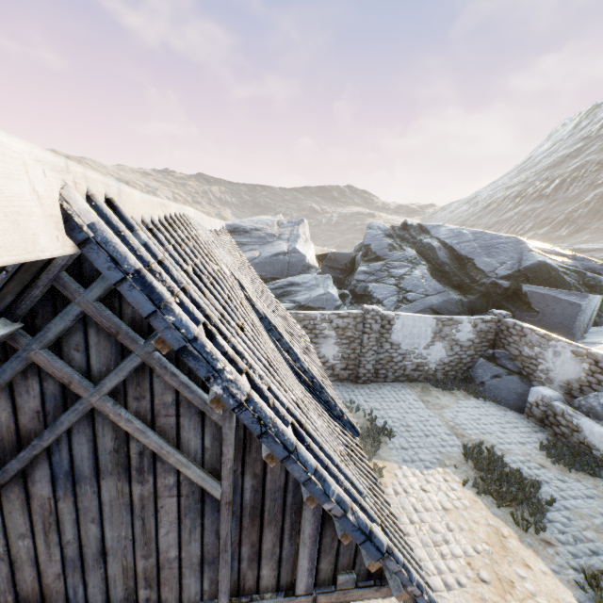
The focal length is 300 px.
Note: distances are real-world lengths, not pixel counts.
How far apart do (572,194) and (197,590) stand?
310 ft

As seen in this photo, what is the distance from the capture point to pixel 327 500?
68.0 inches

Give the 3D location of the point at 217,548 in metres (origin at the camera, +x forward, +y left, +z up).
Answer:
(2.21, 0.62, -1.81)

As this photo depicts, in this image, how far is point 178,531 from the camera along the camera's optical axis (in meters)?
2.12

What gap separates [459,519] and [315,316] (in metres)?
7.25

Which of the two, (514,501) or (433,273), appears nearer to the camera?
(514,501)

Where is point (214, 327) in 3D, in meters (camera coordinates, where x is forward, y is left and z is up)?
(1.80, 0.52, -0.15)

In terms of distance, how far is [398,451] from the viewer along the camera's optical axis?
8.70 metres

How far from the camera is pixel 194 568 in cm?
222

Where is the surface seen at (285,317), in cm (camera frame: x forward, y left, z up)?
(762, 39, -42)

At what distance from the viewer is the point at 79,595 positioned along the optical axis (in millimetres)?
2119

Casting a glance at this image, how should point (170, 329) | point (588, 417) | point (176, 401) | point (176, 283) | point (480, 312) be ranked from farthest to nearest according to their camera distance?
point (480, 312), point (588, 417), point (176, 401), point (176, 283), point (170, 329)

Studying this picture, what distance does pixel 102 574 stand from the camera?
211 cm

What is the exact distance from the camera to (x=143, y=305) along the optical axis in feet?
4.35

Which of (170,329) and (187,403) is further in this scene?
(187,403)

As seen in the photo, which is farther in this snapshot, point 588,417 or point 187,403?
point 588,417

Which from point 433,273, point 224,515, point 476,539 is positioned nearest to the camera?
point 224,515

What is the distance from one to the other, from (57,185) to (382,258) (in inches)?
774

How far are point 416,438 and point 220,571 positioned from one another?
28.2ft

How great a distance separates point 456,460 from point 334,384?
196 inches

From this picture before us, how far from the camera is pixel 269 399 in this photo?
1783mm

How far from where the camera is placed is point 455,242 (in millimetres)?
18484

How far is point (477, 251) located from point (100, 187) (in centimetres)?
1955
